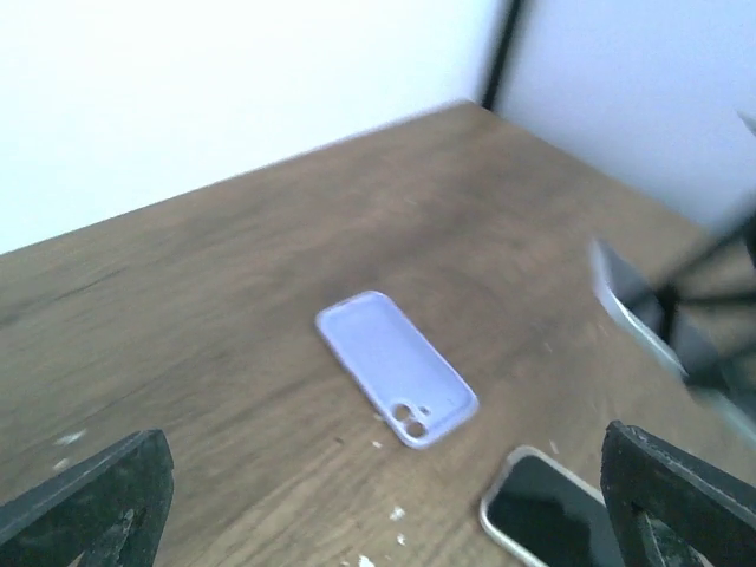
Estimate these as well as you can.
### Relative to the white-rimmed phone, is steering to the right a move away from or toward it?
Toward

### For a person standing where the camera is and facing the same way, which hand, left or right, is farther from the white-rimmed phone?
Left

